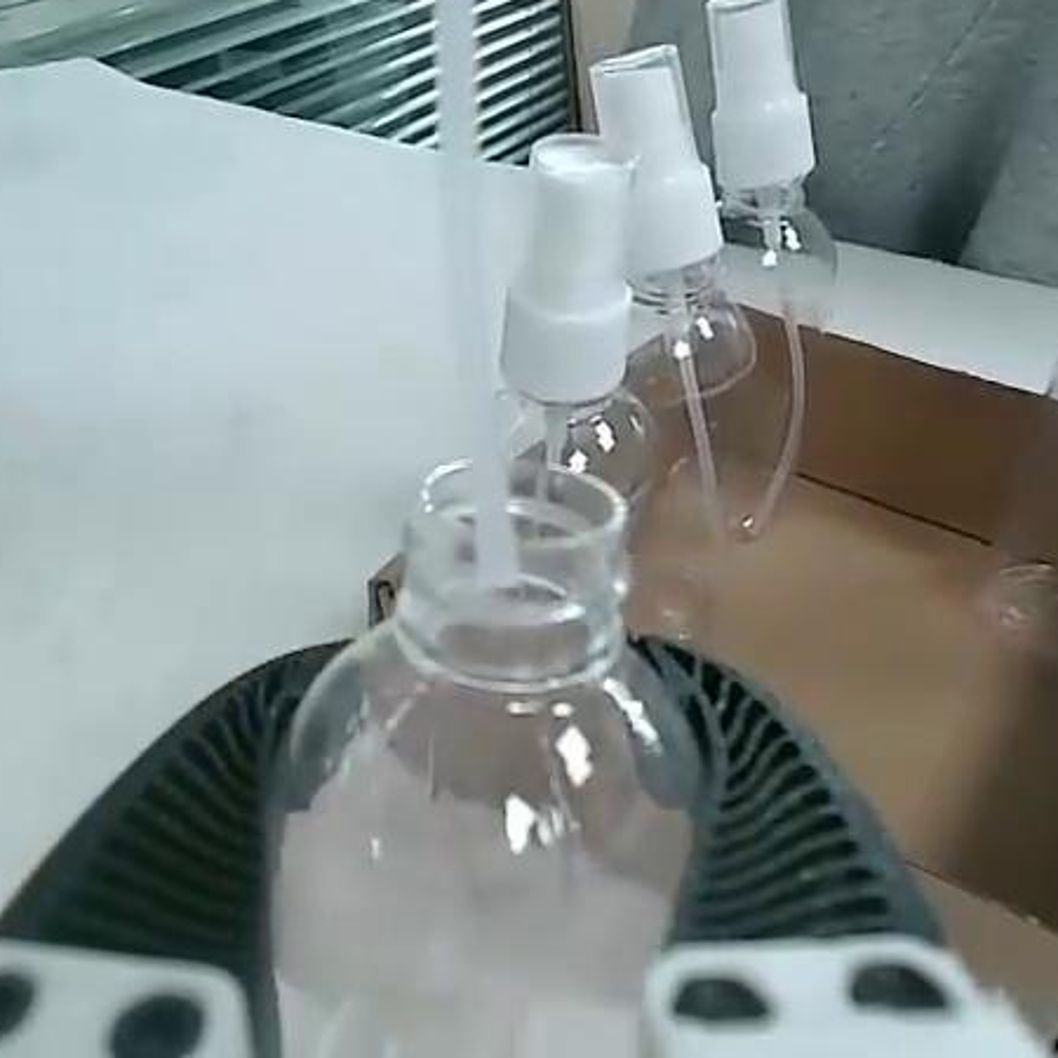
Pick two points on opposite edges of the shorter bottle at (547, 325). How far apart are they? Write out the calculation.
Actual span ≈ 2.2 cm
Edge pixels: (503, 328), (628, 320)
Span in the image = sqrt((628 - 503)^2 + (328 - 320)^2) = 125 px
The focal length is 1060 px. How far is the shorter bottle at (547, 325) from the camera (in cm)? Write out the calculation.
Depth = focal length * actual span / span in the image = 1060 * 2.2 / 125 = 18.7 cm
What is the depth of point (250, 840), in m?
0.094
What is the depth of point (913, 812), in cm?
24.3
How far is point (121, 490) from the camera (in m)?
0.341
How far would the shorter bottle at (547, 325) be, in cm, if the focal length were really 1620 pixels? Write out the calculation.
Depth = focal length * actual span / span in the image = 1620 * 2.2 / 125 = 28.5 cm
